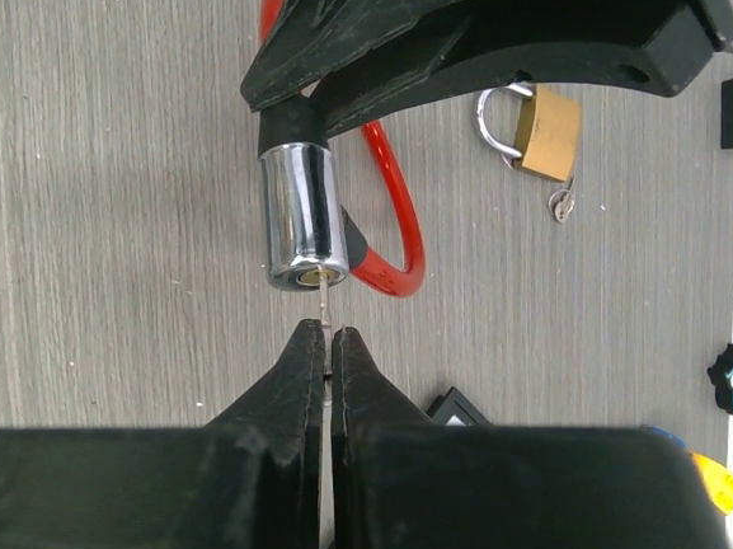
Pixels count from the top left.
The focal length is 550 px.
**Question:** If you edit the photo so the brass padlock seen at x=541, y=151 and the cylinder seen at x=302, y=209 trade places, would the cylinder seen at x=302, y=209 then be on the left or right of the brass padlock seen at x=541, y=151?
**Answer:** right

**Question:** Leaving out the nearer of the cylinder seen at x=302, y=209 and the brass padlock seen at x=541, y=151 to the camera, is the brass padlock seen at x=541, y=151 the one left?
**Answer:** yes

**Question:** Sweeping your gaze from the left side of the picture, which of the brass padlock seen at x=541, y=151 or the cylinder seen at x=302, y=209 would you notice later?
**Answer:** the brass padlock

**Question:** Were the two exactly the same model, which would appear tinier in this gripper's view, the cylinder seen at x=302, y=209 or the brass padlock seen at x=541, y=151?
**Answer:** the brass padlock

